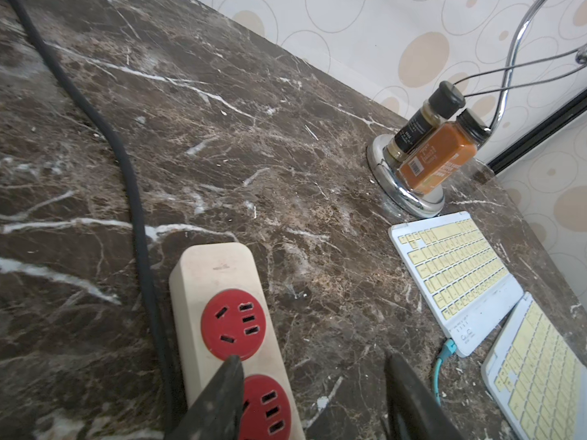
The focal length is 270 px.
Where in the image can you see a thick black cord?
[127,173]

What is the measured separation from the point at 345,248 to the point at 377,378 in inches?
4.32

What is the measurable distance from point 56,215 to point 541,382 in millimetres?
495

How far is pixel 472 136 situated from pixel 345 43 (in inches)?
12.58

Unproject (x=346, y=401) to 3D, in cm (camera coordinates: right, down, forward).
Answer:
(3.9, 12.1, 19.5)

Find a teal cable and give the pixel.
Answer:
(449,348)

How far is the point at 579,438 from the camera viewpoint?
0.289 m

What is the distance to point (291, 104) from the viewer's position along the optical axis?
1.237 ft

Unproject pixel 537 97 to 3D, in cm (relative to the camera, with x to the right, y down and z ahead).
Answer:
(60.5, -28.3, 62.8)

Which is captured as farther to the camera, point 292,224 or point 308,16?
point 308,16

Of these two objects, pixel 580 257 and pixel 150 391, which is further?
pixel 580 257

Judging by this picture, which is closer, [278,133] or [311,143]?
[278,133]

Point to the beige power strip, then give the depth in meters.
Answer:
(216, 275), 0.166 meters

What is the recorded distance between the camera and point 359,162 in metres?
0.386

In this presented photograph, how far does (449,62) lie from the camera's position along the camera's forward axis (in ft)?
1.795

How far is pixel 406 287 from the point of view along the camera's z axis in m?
0.290

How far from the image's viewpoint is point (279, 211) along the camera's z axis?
0.260 metres

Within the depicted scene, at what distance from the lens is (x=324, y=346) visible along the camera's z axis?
0.687ft

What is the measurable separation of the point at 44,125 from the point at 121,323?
142 mm

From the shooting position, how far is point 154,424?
144 mm
